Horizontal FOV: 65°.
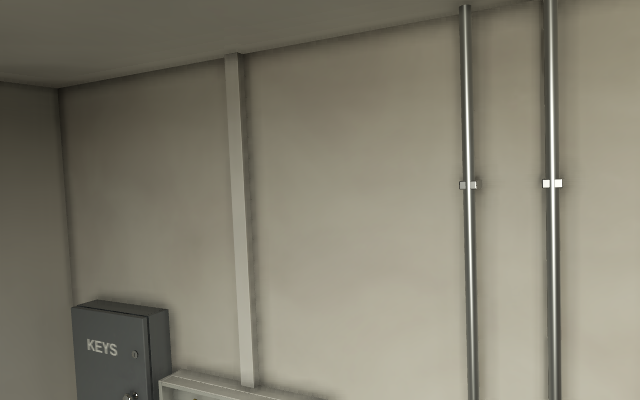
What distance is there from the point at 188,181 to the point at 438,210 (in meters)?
0.664

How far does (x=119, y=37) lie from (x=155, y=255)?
61.6 centimetres

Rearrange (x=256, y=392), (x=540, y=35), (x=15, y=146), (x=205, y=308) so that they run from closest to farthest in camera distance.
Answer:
(x=540, y=35), (x=256, y=392), (x=205, y=308), (x=15, y=146)

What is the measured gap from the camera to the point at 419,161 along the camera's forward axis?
100.5cm

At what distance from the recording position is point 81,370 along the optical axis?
1.444 meters

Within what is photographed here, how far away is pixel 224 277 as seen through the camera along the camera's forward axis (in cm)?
127.5

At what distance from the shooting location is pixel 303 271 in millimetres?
1158

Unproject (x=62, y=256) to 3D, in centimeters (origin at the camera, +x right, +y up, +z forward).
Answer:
(-80.1, -17.6, 155.7)

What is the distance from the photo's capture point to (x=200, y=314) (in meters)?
1.325

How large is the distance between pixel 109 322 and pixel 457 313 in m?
0.935

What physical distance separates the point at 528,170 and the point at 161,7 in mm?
702

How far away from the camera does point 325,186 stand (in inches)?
43.84

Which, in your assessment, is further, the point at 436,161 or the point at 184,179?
the point at 184,179

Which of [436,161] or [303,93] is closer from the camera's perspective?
[436,161]

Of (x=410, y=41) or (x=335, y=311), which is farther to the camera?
(x=335, y=311)

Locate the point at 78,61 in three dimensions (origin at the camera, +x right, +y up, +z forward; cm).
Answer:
(-58.1, 33.3, 120.4)

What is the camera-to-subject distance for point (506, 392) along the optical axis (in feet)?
3.135

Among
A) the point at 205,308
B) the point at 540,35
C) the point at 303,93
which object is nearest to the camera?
the point at 540,35

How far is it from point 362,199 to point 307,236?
0.538 ft

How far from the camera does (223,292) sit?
1.280 meters

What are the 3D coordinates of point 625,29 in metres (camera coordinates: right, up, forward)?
(0.501, 0.279, 0.820)

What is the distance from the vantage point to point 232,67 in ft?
3.882

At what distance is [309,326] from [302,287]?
92 mm
